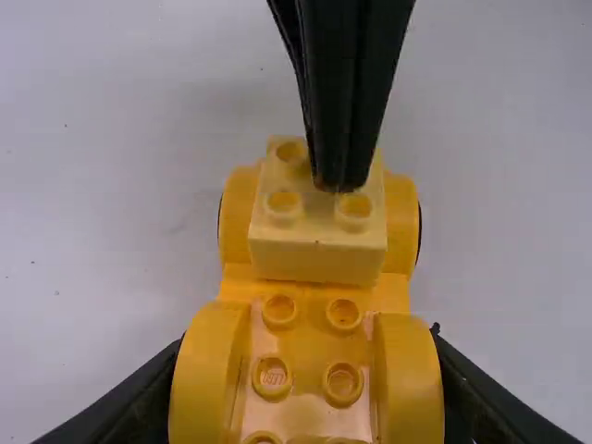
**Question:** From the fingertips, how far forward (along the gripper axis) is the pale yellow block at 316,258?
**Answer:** roughly 0.6 cm

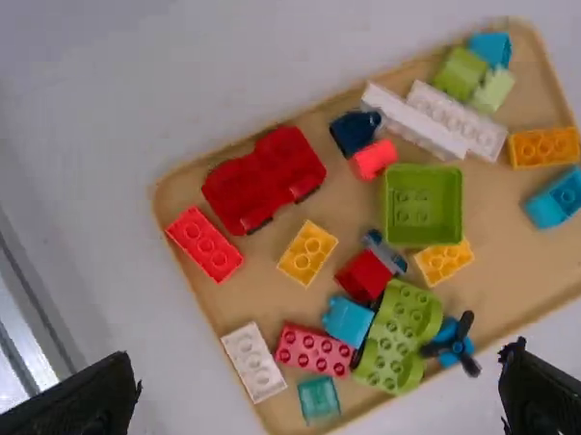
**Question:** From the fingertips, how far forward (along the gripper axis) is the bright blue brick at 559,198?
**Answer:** roughly 24.7 cm

